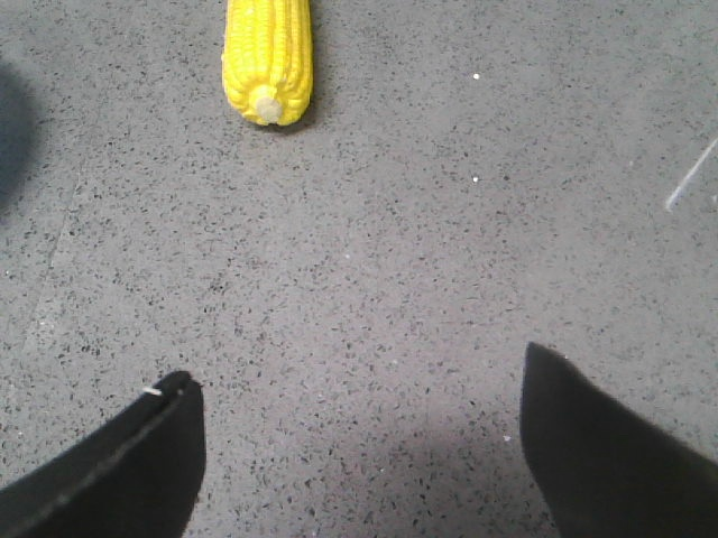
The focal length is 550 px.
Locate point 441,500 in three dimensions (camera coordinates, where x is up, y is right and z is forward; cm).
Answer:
(-10.0, 3.5, 22.7)

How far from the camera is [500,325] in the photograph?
0.874 feet

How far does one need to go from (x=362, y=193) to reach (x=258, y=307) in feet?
0.285

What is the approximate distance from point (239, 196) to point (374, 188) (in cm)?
7.4

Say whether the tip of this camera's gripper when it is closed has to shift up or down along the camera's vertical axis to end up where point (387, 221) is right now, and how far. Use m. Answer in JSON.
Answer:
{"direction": "up", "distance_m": 0.051}

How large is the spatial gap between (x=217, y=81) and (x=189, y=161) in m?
0.065

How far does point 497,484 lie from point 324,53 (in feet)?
0.897

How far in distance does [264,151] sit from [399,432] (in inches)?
6.80

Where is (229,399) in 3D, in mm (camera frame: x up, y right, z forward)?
(-64, -56, 246)

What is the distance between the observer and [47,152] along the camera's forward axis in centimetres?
31.3

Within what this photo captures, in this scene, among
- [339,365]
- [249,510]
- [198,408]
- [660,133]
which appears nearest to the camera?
[198,408]

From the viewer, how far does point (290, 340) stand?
26.0cm

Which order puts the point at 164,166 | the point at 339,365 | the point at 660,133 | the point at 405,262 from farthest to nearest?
the point at 660,133 → the point at 164,166 → the point at 405,262 → the point at 339,365

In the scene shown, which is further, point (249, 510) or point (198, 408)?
point (249, 510)

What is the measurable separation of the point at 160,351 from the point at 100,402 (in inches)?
1.27

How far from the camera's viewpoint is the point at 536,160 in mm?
319

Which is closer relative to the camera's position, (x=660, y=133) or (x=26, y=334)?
(x=26, y=334)

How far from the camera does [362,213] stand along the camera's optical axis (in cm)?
29.8

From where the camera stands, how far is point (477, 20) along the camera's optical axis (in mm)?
381

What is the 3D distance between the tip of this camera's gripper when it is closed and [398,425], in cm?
13.3

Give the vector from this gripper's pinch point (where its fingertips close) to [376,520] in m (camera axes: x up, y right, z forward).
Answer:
(-0.074, 0.005, 0.106)

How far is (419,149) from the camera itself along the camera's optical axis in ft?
1.055

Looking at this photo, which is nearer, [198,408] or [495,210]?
[198,408]

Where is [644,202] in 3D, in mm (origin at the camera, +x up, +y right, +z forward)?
(30, 159, 306)

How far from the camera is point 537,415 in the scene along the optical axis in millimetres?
109

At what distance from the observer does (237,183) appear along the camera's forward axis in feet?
1.003

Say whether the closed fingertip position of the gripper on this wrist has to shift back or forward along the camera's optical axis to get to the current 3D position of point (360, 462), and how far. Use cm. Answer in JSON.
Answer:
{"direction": "forward", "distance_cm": 11.7}
